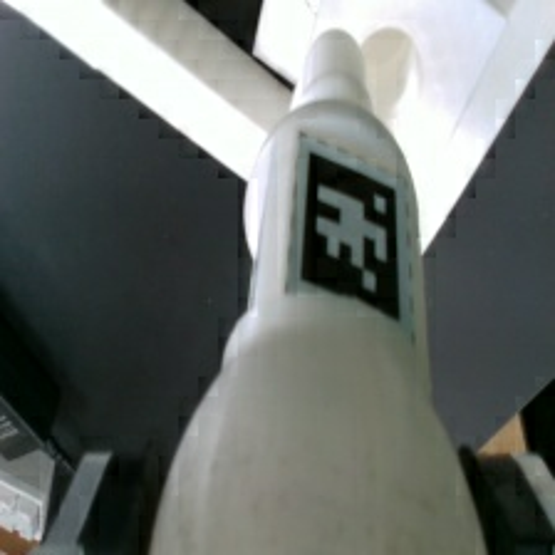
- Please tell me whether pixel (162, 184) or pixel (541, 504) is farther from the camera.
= pixel (162, 184)
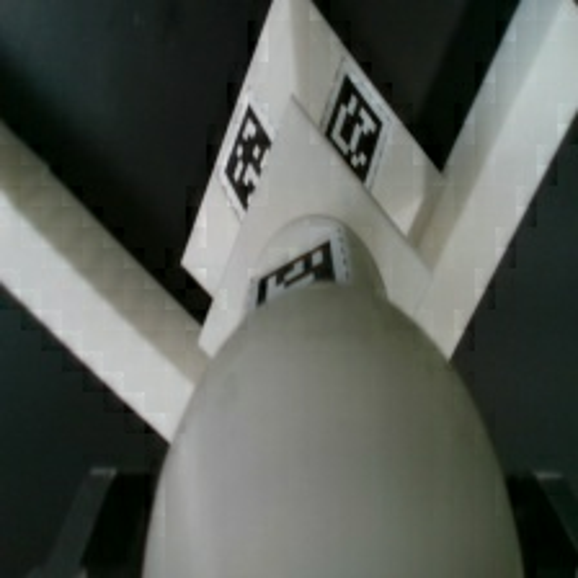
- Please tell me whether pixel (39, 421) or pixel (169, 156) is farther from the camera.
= pixel (39, 421)
